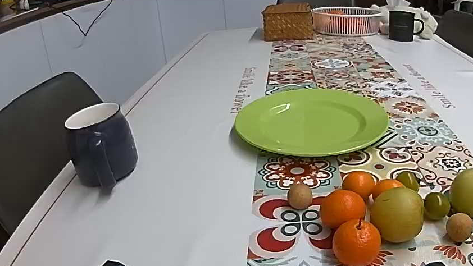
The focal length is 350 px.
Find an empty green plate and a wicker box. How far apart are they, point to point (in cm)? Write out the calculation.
Empty green plate: at (312, 122), depth ≈ 51.1 cm
Wicker box: at (287, 22), depth ≈ 102.9 cm
Difference in the image plane ≈ 39.1 cm
Depth difference = 102.9 − 51.1 = 51.8 cm
Total distance = √(difference in the image plane² + depth difference²) = √(39.1² + 51.8²) = 64.9 cm
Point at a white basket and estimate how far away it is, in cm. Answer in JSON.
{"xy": [346, 19], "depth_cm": 103.9}
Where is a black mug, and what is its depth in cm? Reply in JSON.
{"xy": [403, 25], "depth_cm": 98.9}
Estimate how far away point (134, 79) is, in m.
1.67
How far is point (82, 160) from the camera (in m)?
0.38
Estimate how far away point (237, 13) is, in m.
2.01
